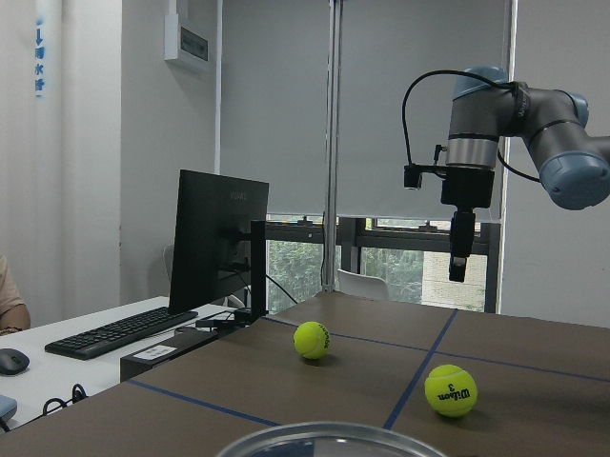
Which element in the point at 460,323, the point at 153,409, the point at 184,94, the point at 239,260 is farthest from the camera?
the point at 184,94

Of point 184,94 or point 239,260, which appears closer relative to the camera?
point 239,260

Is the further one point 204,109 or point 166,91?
point 204,109

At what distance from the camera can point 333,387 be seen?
68.7 centimetres

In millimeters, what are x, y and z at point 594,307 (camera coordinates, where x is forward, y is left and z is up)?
(2049, -1344, -361)

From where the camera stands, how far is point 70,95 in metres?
2.23

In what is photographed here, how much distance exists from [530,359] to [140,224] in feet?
6.39

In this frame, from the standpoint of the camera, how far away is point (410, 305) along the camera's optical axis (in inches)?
48.98

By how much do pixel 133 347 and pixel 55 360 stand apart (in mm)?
179

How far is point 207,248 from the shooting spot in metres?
1.05

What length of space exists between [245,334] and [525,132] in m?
0.65

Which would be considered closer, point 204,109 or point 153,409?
point 153,409

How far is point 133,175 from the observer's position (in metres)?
2.23

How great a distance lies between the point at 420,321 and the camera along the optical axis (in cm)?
108.1

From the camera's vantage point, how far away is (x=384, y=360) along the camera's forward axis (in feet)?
2.66

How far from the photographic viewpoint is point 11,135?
217.1 cm

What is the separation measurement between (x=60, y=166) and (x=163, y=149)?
51.8cm

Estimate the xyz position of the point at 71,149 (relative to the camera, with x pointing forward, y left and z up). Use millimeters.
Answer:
(2254, 1189, 411)

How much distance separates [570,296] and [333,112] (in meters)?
1.54

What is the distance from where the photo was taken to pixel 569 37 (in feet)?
6.68

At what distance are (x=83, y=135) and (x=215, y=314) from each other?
1.40 metres

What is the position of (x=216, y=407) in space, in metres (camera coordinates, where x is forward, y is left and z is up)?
(0.611, 0.122, -0.244)

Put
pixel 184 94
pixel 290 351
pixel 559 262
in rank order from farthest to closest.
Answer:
1. pixel 184 94
2. pixel 559 262
3. pixel 290 351
